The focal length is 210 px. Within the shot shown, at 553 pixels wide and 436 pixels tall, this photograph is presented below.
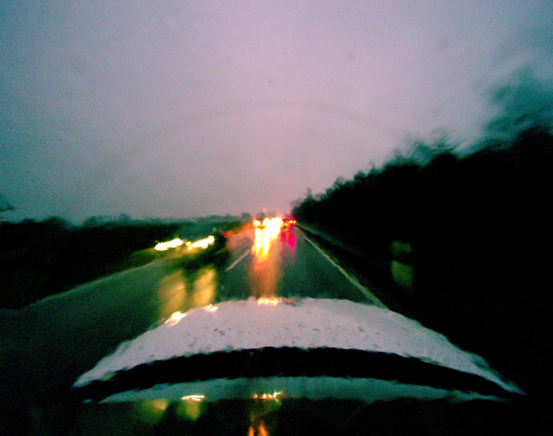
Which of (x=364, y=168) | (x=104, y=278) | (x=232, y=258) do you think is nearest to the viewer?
(x=104, y=278)

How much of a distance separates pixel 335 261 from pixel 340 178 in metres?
27.6

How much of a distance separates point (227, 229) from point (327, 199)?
28939 millimetres

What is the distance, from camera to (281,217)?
81.5ft

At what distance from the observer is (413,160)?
12394mm

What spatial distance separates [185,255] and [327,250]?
6.21 meters

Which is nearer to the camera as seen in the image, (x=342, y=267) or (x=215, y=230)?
(x=342, y=267)

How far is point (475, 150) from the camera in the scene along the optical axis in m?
9.81

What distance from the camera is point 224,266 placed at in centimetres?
698

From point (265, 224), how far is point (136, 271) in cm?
3035

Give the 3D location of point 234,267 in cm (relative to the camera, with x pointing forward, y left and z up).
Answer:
(697, 136, -160)

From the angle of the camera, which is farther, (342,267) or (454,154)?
(454,154)

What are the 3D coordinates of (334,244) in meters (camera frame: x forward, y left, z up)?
(11.83, -3.21, -1.46)

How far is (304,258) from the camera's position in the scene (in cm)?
806

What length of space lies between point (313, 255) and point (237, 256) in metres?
3.03

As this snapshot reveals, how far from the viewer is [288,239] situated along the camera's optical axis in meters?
24.7

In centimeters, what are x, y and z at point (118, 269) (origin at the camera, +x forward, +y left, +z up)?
(781, 563, -181)

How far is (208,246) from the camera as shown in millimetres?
9179

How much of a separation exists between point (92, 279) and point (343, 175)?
103ft

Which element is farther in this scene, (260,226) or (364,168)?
(260,226)

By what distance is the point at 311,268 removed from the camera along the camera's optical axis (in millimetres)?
6461

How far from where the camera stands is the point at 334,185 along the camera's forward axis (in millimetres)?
37549

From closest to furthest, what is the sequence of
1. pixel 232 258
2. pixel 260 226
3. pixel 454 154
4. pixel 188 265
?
pixel 232 258 < pixel 188 265 < pixel 454 154 < pixel 260 226
